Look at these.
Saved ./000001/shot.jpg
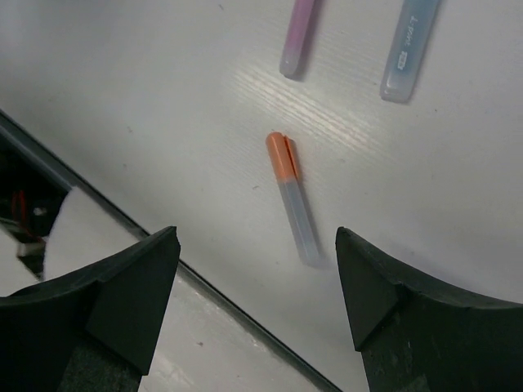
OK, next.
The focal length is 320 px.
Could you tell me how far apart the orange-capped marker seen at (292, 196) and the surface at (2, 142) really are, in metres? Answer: 0.408 m
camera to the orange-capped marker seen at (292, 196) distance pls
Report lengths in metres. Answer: 0.271 m
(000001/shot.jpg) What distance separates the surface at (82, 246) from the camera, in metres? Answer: 0.379 m
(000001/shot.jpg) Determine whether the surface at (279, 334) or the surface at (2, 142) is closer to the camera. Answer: The surface at (279, 334)
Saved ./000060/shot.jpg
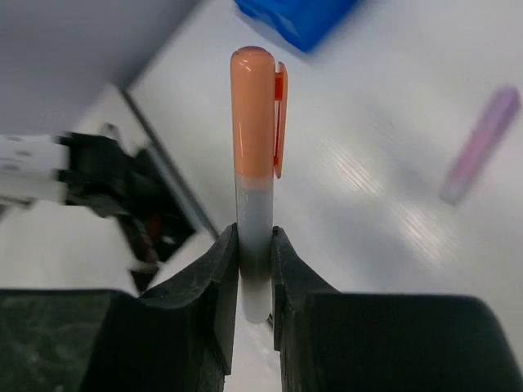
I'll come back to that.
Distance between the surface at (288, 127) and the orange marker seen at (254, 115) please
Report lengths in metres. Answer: 0.309 m
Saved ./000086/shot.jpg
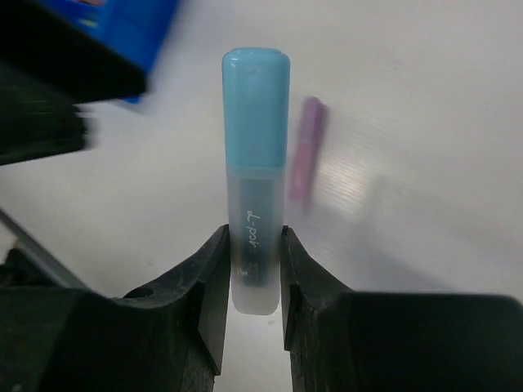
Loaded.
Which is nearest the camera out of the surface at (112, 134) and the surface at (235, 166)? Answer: The surface at (235, 166)
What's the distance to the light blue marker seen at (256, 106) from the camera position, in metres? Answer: 0.113 m
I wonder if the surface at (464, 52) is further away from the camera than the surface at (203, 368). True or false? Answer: True
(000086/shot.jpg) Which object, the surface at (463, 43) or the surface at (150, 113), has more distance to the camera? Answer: The surface at (150, 113)
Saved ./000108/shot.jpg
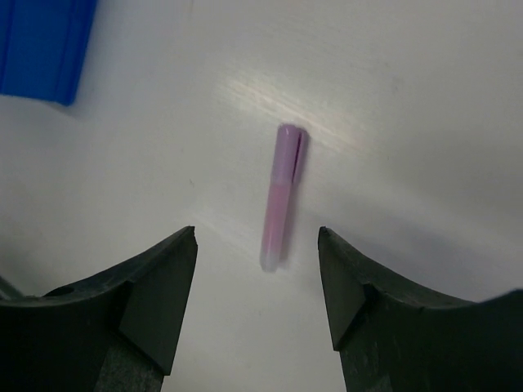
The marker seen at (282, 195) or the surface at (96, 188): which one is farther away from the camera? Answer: The surface at (96, 188)
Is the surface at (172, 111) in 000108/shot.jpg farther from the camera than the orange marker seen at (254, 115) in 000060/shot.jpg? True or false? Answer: True
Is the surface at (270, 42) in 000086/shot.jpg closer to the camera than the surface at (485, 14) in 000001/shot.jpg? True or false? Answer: False
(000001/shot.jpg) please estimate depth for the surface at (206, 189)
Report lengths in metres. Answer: 0.320 m
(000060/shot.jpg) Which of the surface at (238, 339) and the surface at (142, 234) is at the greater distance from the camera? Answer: The surface at (142, 234)
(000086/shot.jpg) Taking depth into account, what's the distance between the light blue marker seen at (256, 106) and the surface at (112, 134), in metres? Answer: 0.372 m
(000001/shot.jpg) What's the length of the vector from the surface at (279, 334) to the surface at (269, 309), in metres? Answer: 0.024 m
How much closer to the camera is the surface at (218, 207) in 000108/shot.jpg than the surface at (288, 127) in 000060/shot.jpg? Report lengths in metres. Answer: 0.127 m
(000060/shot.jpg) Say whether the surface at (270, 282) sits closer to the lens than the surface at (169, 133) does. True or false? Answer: True
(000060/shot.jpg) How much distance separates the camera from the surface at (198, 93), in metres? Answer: 0.512 m
